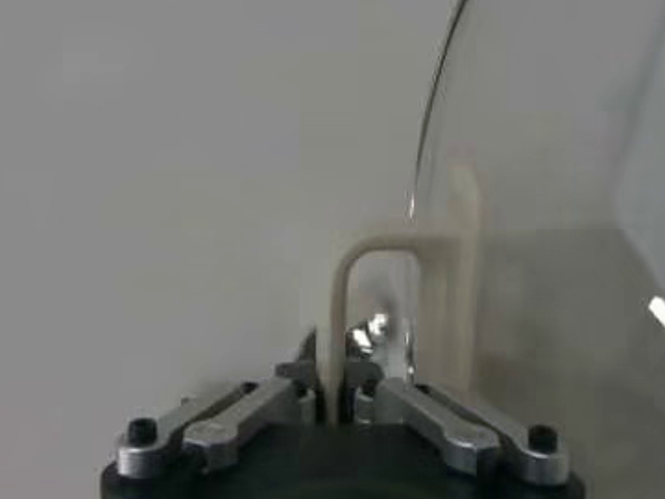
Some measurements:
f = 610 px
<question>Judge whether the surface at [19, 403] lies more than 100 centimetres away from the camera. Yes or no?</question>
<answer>no</answer>
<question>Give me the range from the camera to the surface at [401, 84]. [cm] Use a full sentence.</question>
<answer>The distance from the camera to the surface at [401, 84] comes out to 55 centimetres.</answer>
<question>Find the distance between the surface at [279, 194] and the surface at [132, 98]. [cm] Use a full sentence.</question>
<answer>The segment joining the surface at [279, 194] and the surface at [132, 98] has a length of 16 centimetres.</answer>
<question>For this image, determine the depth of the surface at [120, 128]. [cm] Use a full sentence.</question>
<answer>The distance between the lens and the surface at [120, 128] is 52 centimetres.</answer>
